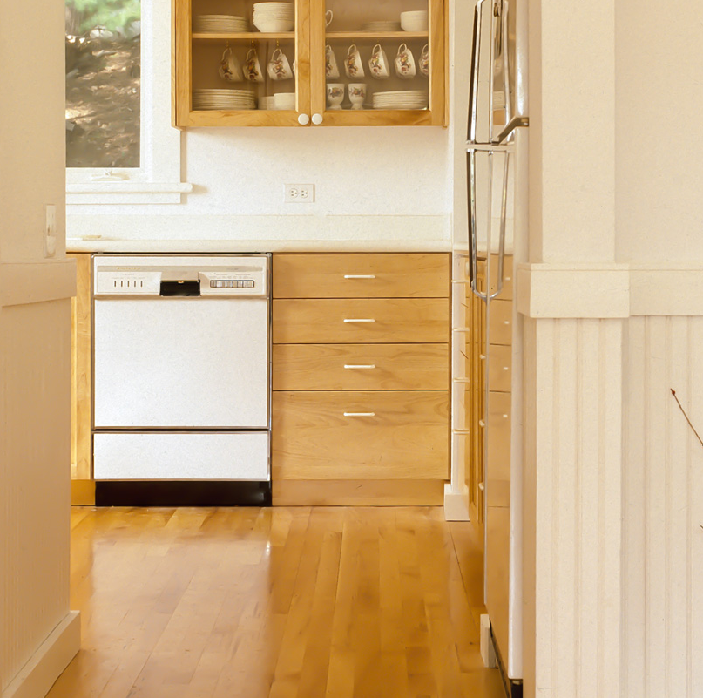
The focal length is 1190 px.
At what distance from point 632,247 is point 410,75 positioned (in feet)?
8.51

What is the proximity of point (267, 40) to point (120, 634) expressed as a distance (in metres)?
2.43

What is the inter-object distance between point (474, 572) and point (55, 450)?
1.28 meters

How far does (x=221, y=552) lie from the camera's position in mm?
3525

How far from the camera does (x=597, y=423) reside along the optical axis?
6.12ft

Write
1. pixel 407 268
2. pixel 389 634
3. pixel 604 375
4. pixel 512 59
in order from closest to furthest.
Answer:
pixel 604 375, pixel 512 59, pixel 389 634, pixel 407 268

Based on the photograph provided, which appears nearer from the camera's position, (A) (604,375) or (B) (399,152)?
(A) (604,375)

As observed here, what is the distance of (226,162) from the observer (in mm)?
4677

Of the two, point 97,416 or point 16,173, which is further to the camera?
point 97,416

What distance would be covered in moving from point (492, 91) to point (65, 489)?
127cm

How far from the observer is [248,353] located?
407cm

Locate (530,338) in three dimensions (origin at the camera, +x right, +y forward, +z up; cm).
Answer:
(30, 197, 2)

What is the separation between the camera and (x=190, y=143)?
15.3 ft

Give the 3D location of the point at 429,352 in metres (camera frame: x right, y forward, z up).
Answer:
(0.27, 4.10, -0.01)

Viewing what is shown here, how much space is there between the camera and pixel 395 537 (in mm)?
3733

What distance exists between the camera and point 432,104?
4.34m

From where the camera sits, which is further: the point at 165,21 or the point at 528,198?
the point at 165,21

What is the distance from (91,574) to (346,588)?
709 millimetres

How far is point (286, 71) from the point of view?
4391 millimetres

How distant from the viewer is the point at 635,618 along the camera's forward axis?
198 centimetres

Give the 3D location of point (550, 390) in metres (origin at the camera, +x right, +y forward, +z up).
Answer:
(0.31, 1.86, -0.06)

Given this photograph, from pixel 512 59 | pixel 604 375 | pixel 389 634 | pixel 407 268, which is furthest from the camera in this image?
pixel 407 268

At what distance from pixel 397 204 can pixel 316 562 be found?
172cm
